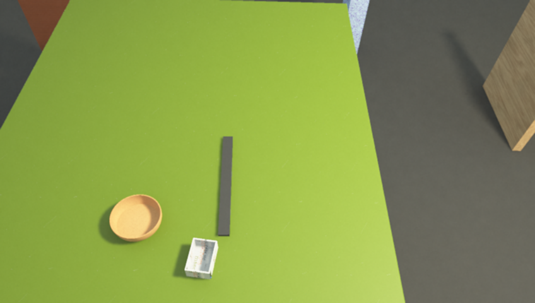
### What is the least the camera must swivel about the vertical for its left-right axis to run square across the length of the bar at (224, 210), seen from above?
approximately 3°

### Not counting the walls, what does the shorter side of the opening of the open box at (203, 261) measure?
approximately 0.046 metres

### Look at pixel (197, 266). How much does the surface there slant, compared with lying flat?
approximately 0°

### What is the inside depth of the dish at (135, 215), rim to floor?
approximately 0.027 metres

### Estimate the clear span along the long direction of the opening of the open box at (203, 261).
approximately 0.067 metres

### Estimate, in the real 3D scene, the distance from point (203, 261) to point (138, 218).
approximately 0.185 metres

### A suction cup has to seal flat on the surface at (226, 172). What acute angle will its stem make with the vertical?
approximately 0°

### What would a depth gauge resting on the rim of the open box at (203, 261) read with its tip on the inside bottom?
approximately 0.027 metres

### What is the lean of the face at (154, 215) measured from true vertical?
approximately 90°

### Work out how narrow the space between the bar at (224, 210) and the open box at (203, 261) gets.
approximately 0.026 metres

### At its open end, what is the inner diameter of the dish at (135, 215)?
approximately 0.107 metres

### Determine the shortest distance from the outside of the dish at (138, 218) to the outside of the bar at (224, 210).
approximately 0.125 metres

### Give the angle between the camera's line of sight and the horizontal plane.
approximately 51°

